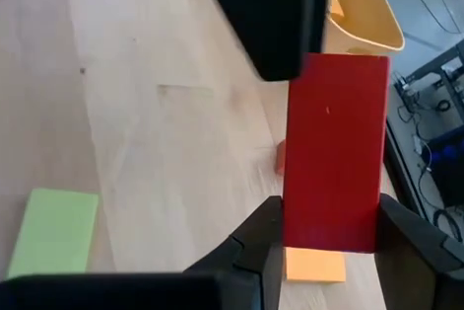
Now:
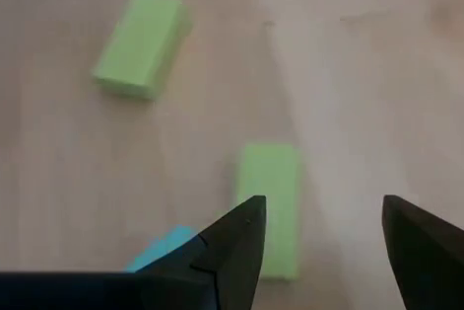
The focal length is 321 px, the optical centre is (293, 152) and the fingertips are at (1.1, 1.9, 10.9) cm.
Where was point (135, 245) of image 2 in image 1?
out of view
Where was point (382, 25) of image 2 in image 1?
[192, 98]
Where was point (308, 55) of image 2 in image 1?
[122, 111]
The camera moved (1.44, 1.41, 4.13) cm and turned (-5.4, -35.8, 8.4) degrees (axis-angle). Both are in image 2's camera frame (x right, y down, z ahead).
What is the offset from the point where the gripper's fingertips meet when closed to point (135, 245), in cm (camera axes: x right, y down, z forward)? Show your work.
Match in image 1: out of view, so can't triangulate
Depth ≈ 14.9 cm
Right of the camera = (x − centre x) × depth ÷ focal length = (135 − 293) × 14.9 ÷ 321 = -7.3 cm
Down from the camera = (y − centre y) × depth ÷ focal length = (245 − 152) × 14.9 ÷ 321 = 4.3 cm
Offset = (right, down, depth) − fingertips = (-7.3, 4.3, 14.9) − (1.1, 1.9, 10.9) = (-8.4, 2.4, 4.0) cm
Would the fingertips close on that exact spot? no
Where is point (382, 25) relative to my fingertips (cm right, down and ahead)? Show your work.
Match in image 1: (192, 98)
Lens distortion: small
Corrected for the turn = (192, 98) rotated by (5.4, 35.8, -8.4) degrees = (389, 66)
Shift in y = 66 − 25 = 41 px
Pixels from centre = 66 − 152 = -86 px
Depth = (focal length × move down − pixels from centre × move ahead) ÷ shift = (321 × 1.41 − (-86) × 4.13) ÷ 41 = (452.61 − (-355.18)) ÷ 41 = 807.79 ÷ 41 = 19.7 cm
Right of the camera = (x − centre x) × depth ÷ focal length = (382 − 293) × 19.7 ÷ 321 = 5.5 cm
Down from the camera = (y − centre y) × depth ÷ focal length = (25 − 152) × 19.7 ÷ 321 = -7.8 cm
Offset = (right, down, depth) − fingertips = (5.5, -7.8, 19.7) − (1.1, 1.9, 10.9) = (4.4, -9.7, 8.8) cm
Would the fingertips close on that exact spot? no
